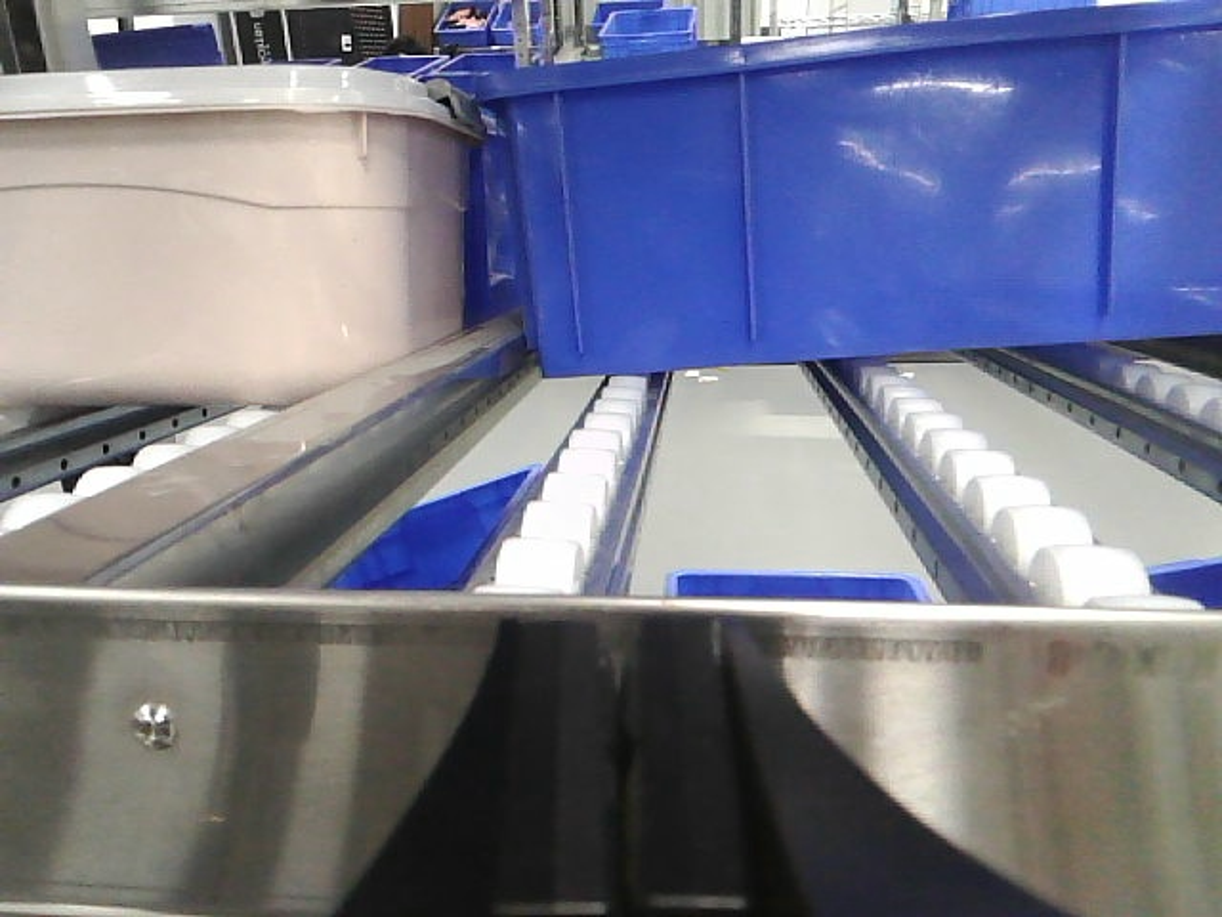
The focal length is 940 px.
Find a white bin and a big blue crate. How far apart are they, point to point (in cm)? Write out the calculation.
White bin: pixel (226, 234), depth ≈ 42.7 cm
Big blue crate: pixel (1003, 180), depth ≈ 50.3 cm
Offset across the image ≈ 38.3 cm
Depth offset = 50.3 - 42.7 = 7.6 cm
Distance = √(offset across the image² + depth offset²) = √(38.3² + 7.6²) = 39.0 cm
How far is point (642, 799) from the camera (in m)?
0.082
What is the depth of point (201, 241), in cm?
42.9
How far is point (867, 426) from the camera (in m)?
0.483
